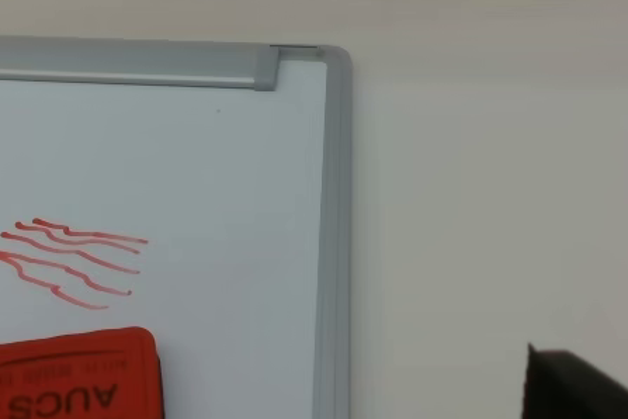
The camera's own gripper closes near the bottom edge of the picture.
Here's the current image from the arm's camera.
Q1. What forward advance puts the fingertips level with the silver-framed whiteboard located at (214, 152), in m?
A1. 0.403 m

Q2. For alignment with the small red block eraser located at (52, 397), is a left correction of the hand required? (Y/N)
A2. Y

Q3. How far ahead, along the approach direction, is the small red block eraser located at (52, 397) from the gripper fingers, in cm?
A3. 22.1 cm

